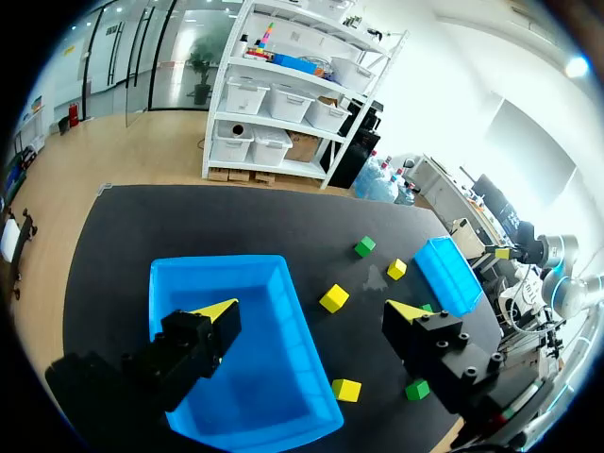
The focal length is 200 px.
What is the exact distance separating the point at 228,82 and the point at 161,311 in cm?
132.7

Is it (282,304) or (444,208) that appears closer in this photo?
(282,304)

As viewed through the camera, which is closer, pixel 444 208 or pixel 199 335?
pixel 199 335

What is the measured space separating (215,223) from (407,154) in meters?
3.05

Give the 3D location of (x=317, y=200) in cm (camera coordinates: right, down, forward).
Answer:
(1.6, -7.4, 48.7)

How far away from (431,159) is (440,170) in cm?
29.2

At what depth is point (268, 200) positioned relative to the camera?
1.373 ft

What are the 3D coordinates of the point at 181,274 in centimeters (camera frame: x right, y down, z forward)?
(-15.7, 5.3, 20.0)

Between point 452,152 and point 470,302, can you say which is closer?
point 470,302

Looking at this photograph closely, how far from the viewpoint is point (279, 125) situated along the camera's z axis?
125.2cm

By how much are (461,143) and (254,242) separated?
4.02 meters

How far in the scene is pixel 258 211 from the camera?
0.38 metres

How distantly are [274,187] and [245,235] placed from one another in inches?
53.75

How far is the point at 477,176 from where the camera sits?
2480mm

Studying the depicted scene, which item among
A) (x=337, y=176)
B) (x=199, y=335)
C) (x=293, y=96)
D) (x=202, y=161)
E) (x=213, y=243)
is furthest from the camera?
(x=337, y=176)

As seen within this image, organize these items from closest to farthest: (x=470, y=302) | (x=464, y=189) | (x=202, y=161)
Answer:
(x=470, y=302), (x=202, y=161), (x=464, y=189)

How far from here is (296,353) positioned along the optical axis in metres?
0.22

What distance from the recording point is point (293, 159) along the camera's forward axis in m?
1.69

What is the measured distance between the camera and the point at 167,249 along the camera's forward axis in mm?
254

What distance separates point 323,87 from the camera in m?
1.48

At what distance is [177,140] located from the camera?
62.26 inches

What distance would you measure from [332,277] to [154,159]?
1.86 m

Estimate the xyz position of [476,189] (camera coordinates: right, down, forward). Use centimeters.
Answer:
(232.8, -58.5, 204.6)
